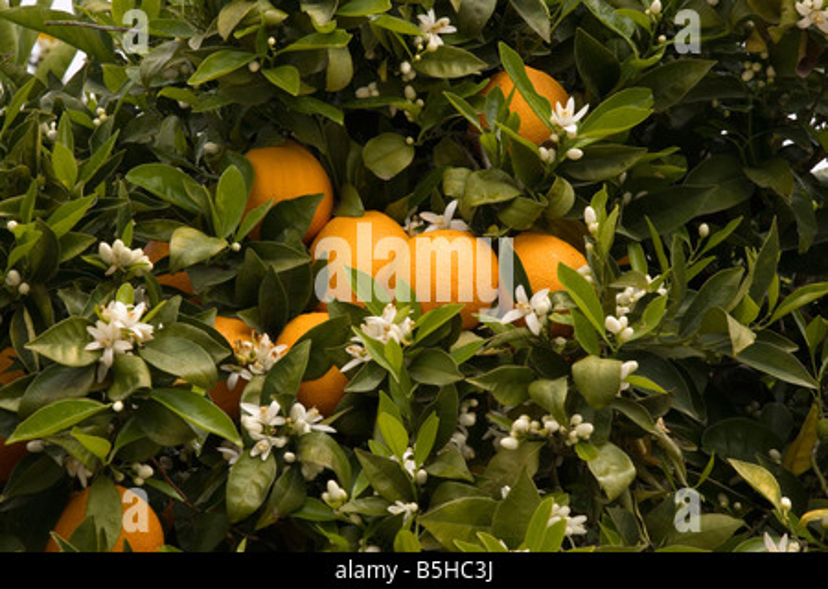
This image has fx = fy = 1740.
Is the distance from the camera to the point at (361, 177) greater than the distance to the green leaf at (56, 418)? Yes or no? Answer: yes
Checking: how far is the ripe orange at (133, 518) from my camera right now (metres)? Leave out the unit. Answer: 1.23
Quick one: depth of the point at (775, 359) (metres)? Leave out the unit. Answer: 1.28
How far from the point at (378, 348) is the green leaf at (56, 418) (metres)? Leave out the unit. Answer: 0.23
